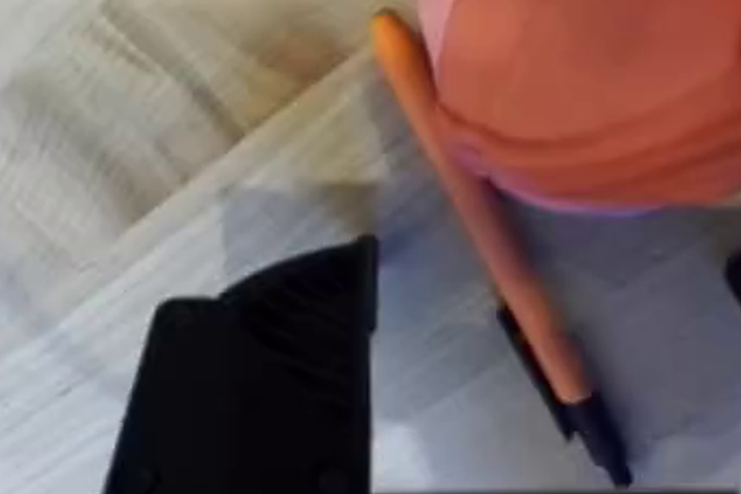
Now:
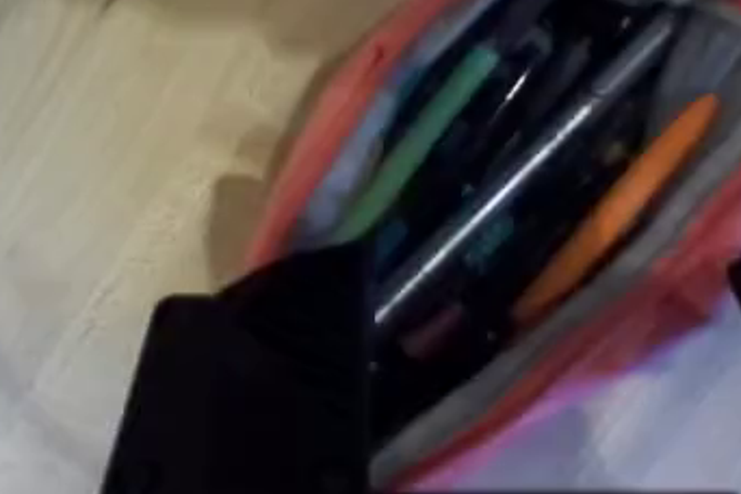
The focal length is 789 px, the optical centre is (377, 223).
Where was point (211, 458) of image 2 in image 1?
on the gripper
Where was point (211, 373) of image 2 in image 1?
on the gripper
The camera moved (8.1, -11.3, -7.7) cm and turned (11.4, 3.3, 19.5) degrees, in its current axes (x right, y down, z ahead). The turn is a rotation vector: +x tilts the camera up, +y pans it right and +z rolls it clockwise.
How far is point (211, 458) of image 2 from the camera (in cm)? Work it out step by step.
Same point in image 1: it moves with the camera, so can't triangulate
Estimated depth ≈ 12.6 cm
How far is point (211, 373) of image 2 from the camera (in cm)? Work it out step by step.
Same point in image 1: it moves with the camera, so can't triangulate
Estimated depth ≈ 14.3 cm
